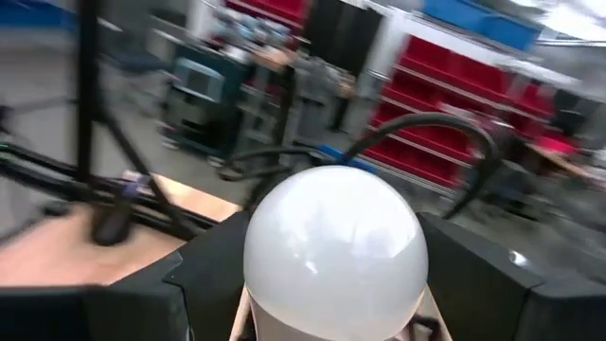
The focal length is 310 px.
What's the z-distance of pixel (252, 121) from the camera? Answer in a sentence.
I'd estimate 103.8 inches.
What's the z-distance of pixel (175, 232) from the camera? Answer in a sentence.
I'd estimate 24.2 inches.
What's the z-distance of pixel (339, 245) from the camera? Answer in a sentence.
I'd estimate 3.4 inches.
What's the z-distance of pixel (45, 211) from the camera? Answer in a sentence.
I'd estimate 22.1 inches.
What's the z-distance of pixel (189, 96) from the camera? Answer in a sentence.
I'd estimate 96.4 inches.
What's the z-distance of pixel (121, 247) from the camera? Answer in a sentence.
I'd estimate 21.6 inches.
